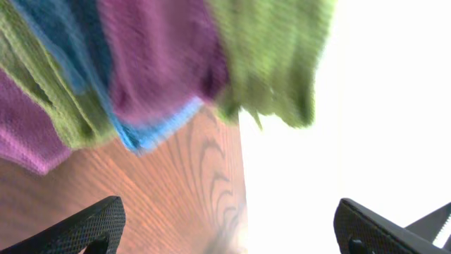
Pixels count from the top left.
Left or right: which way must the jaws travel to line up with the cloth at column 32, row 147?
Left.
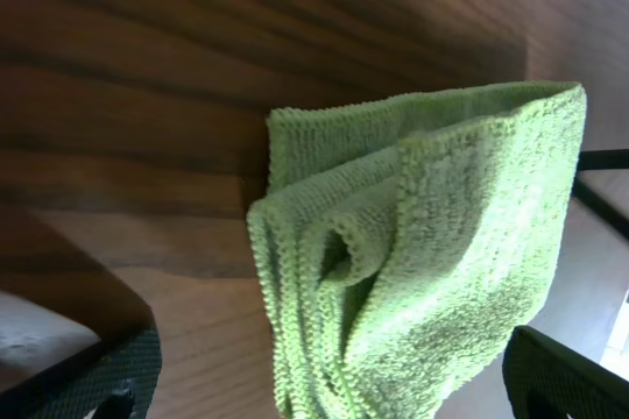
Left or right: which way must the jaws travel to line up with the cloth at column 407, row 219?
Right.
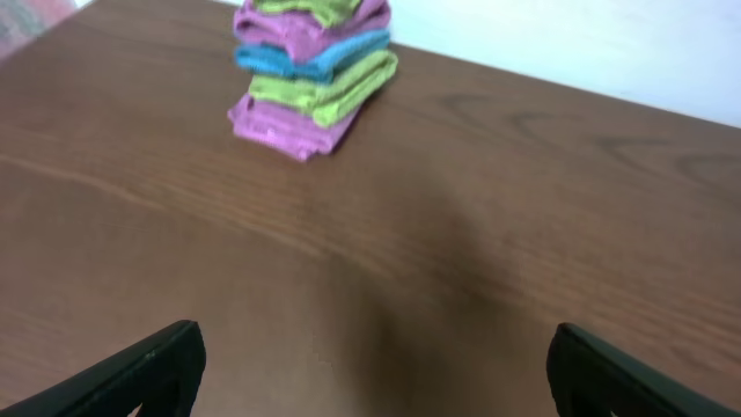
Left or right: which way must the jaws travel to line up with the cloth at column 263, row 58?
Left.
